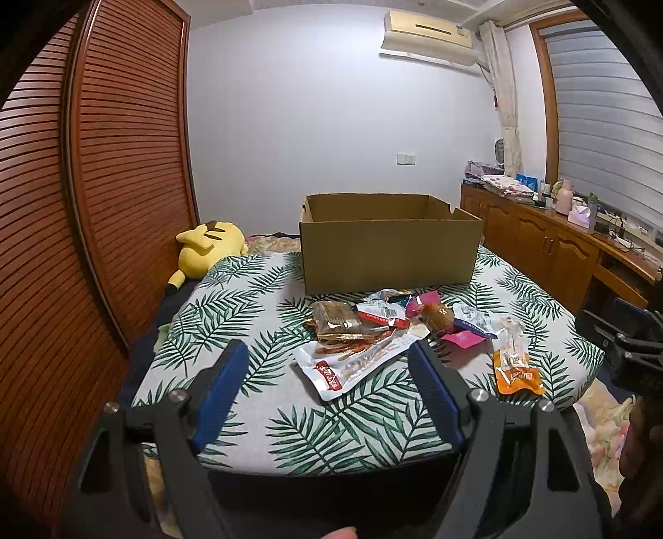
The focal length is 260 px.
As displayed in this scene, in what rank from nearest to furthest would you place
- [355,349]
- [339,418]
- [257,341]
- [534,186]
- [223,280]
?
[339,418] → [355,349] → [257,341] → [223,280] → [534,186]

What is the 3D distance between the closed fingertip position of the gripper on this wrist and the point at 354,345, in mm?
161

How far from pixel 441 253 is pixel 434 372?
35.3 centimetres

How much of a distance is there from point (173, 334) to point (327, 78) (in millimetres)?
2164

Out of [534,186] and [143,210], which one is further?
[534,186]

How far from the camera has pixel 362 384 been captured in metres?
0.254

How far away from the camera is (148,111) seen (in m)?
0.645

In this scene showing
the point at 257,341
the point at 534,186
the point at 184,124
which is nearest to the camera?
the point at 257,341

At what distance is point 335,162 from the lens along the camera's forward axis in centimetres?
200.1

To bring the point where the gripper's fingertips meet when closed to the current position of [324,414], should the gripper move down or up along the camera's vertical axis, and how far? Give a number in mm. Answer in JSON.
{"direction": "down", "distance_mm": 100}

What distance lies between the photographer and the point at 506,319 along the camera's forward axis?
0.312 metres

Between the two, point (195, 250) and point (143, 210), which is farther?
point (195, 250)

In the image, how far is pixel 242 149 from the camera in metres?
1.867

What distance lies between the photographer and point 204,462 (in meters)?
0.163

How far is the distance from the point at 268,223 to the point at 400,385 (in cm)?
213.3

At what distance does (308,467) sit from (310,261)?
28.7 cm

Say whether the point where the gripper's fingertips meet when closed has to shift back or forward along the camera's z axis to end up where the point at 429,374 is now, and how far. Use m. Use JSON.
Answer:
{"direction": "back", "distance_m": 0.043}

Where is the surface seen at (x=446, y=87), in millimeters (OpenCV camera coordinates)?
(1078, -1724, 1672)

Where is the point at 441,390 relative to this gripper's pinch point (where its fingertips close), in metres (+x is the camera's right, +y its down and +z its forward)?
(0.039, 0.005, -0.054)

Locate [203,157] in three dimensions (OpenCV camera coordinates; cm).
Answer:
(-109.9, -102.6, 185.5)

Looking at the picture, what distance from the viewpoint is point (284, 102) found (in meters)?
1.713

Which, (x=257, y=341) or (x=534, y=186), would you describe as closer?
(x=257, y=341)

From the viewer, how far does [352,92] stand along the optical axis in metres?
1.710

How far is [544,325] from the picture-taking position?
0.984 ft

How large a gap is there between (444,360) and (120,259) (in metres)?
0.865

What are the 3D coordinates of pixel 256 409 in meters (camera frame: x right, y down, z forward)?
(-0.074, 0.136, 0.224)

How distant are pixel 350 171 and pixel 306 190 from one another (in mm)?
413
